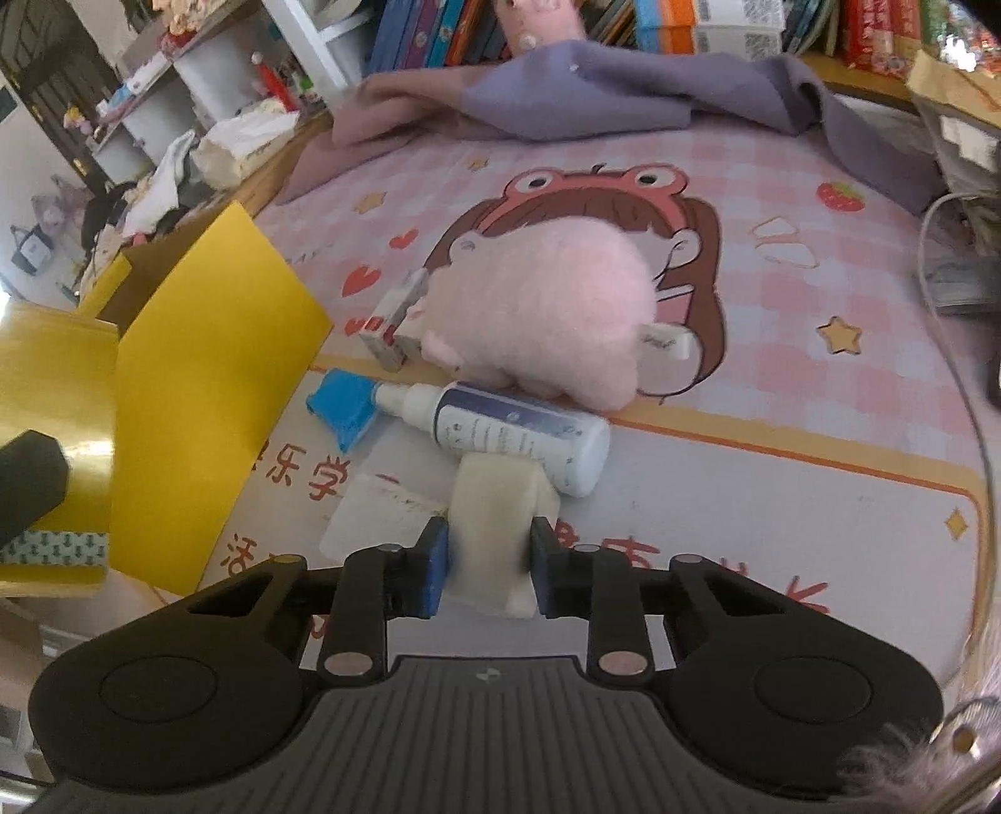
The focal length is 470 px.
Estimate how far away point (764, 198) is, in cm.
24.5
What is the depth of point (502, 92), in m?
0.332
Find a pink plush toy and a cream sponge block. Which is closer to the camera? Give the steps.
Pink plush toy: pixel (547, 306), depth ≈ 17.2 cm
Cream sponge block: pixel (498, 493), depth ≈ 13.7 cm
Depths: 13.7 < 17.2
Answer: cream sponge block
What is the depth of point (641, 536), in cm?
17.3
